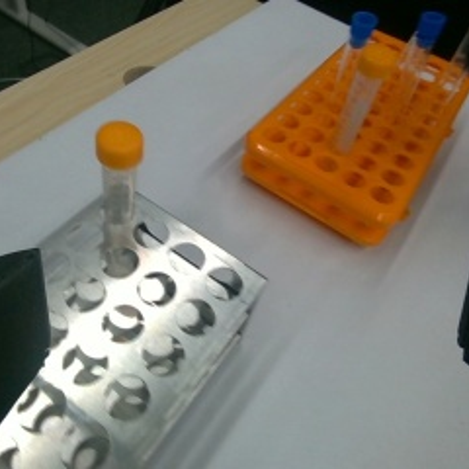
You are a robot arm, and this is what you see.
The true width of the orange cap located at (x=118, y=133) is 2.0 centimeters.
The camera is separated from the orange cap located at (x=118, y=133) by 18.5 centimeters.
From where the picture was taken, the orange rack located at (x=350, y=190) is about 29.4 centimeters away.
